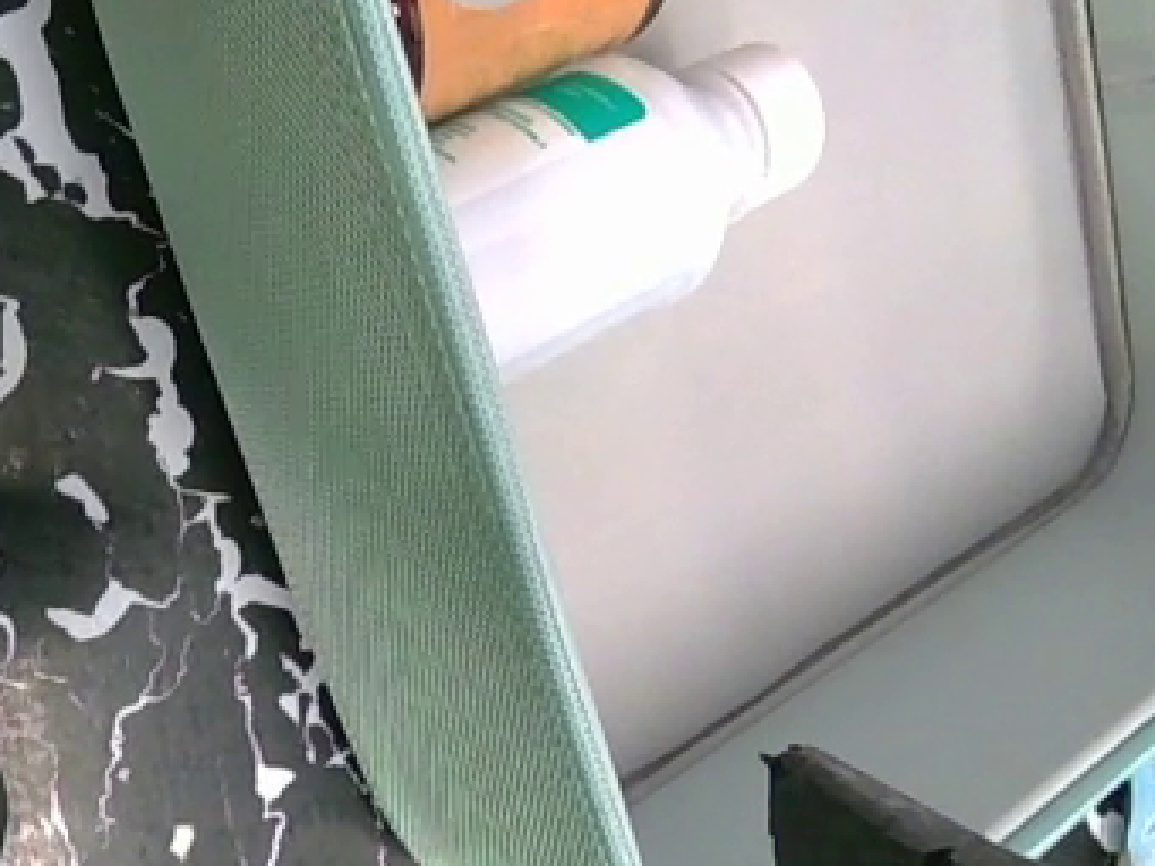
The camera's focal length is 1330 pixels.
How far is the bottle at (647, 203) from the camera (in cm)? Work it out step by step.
Real span ~ 4.2 cm
Opposite edges: (588, 61), (685, 293)
Span in the image = sqrt((685 - 588)**2 + (293 - 61)**2) = 251 px
Distance from the camera = focal length * real span / span in the image = 1330 * 4.2 / 251 = 22.3 cm
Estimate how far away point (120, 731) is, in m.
0.243
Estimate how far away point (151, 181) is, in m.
0.221
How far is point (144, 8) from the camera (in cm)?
19.7
